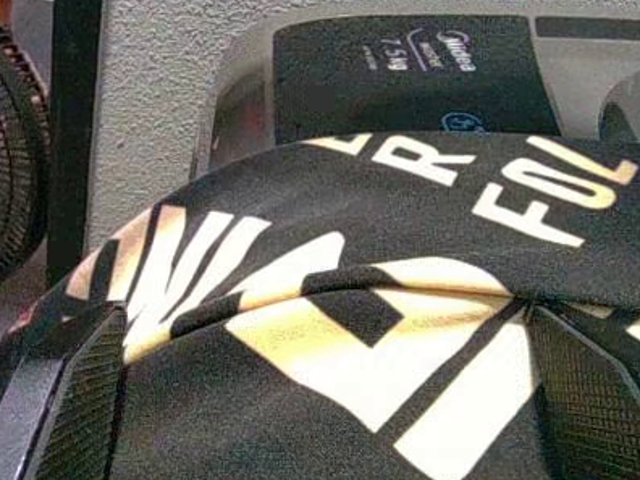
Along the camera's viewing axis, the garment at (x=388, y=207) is 13 centimetres out.
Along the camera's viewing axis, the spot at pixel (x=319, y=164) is 15 centimetres out.
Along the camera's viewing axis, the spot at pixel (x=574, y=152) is 16 centimetres out.
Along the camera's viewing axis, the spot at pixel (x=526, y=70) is 24 centimetres out.
